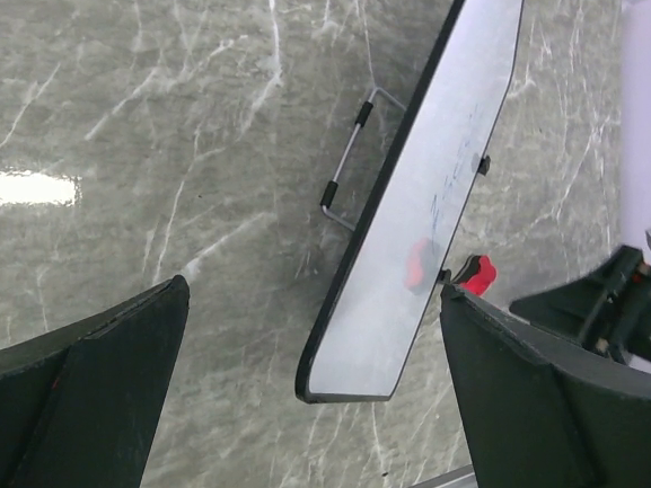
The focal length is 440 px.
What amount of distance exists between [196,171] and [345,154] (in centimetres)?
15.5

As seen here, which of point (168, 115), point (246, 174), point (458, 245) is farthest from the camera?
point (458, 245)

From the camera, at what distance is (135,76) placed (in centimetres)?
35.7

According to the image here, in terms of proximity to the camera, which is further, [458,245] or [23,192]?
[458,245]

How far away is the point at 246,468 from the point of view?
41.1cm

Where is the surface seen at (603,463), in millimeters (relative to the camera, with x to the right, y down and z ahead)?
(39, 31, 62)

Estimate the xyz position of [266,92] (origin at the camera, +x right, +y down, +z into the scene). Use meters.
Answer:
(-0.055, -0.142, 0.414)

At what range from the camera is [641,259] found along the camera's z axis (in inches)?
15.25

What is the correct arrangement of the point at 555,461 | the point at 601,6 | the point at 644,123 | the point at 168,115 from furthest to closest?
1. the point at 644,123
2. the point at 601,6
3. the point at 168,115
4. the point at 555,461

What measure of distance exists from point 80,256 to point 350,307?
9.14 inches

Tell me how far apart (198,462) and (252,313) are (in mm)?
137

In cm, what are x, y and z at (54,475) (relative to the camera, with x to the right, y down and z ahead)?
(-5.0, 4.3, 8.2)

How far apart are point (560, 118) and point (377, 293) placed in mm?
537

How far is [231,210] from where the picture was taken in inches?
15.74

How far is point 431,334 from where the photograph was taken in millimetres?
523

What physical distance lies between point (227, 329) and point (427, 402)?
0.27 m

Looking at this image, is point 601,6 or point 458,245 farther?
point 601,6

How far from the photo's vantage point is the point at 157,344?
124 mm

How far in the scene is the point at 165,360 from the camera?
131 mm

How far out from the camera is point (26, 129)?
321 mm

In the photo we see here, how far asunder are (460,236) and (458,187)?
121 mm

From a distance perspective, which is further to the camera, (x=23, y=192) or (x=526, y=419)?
(x=23, y=192)

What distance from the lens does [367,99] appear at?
0.47m
